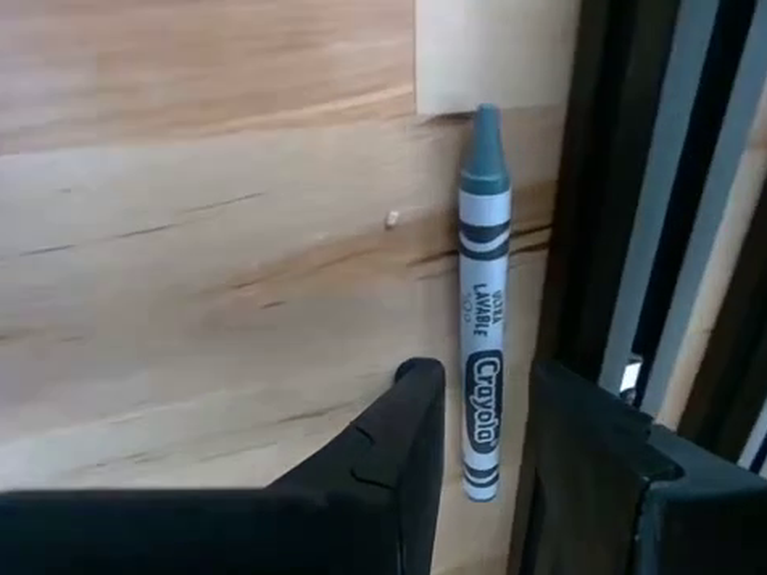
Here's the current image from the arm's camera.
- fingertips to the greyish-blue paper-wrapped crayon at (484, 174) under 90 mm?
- yes
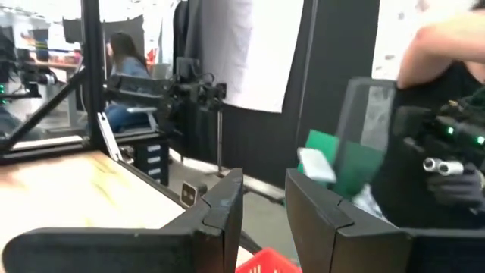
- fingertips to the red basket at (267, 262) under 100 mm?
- no
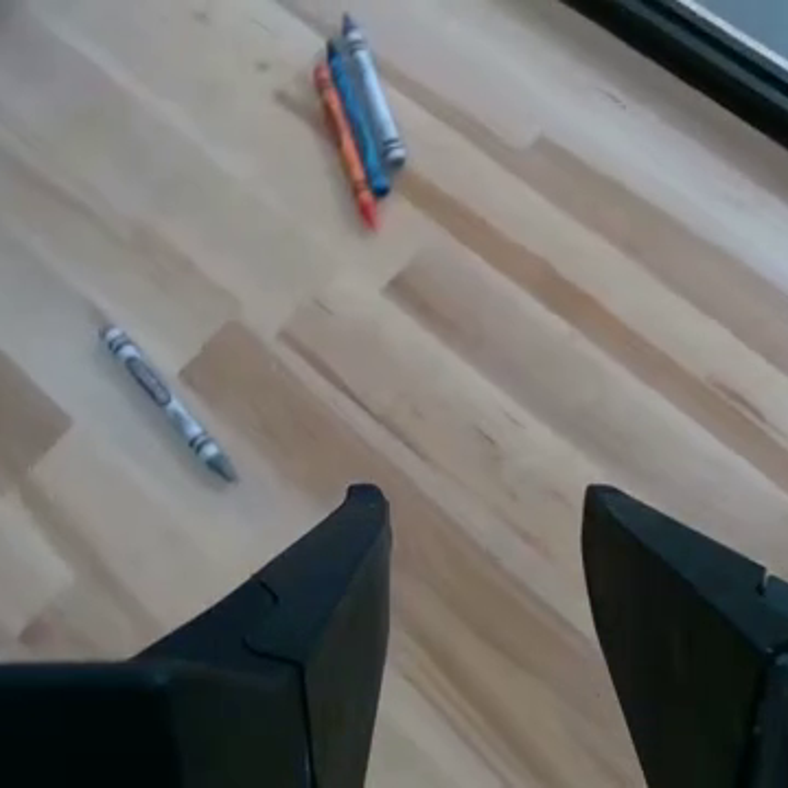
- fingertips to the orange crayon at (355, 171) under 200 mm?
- no
